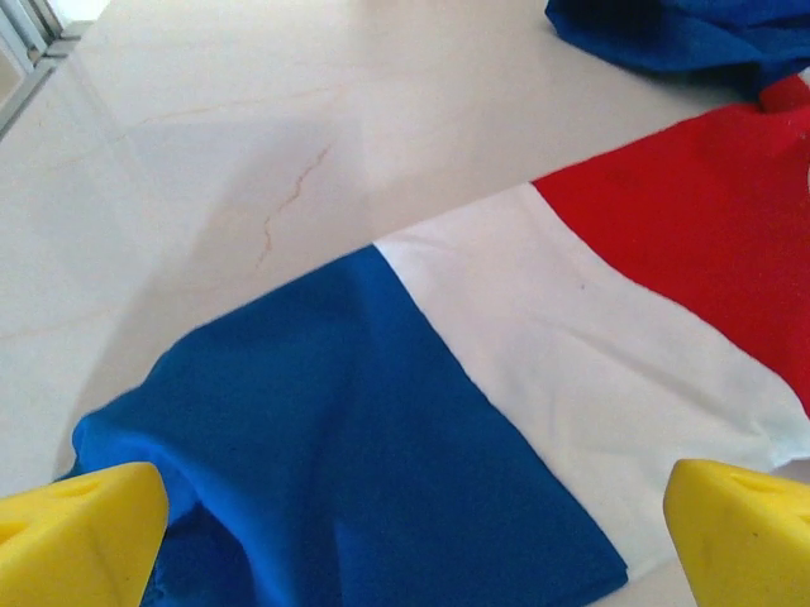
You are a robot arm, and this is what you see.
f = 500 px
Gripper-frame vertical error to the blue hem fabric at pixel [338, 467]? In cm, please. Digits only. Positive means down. 5.0
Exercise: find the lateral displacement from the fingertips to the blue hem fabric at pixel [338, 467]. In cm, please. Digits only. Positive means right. -2.5
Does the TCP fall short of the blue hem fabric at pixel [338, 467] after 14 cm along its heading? Nope.
